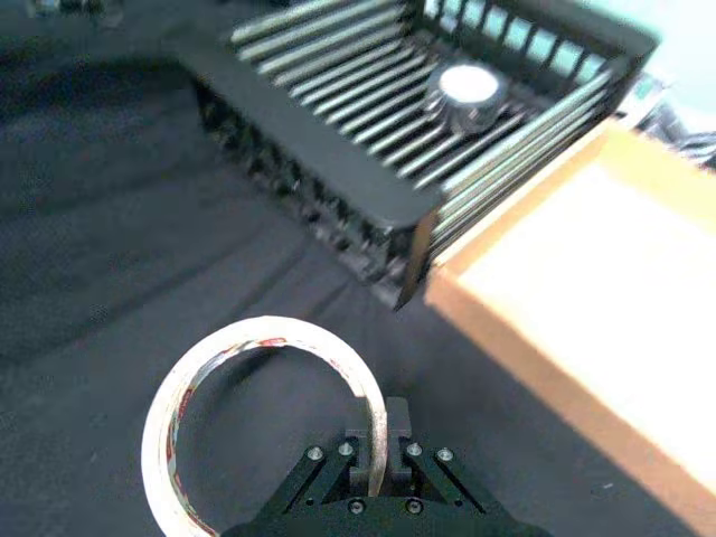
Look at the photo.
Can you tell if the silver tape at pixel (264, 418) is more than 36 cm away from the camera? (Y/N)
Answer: N.
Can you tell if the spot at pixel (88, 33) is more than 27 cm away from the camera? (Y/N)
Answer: Y.
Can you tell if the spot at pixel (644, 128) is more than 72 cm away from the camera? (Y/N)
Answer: N.
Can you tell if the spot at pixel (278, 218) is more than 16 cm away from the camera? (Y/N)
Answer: Y.
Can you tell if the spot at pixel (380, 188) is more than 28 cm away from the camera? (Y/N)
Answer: N.
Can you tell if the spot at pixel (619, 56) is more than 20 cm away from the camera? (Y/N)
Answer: Y.
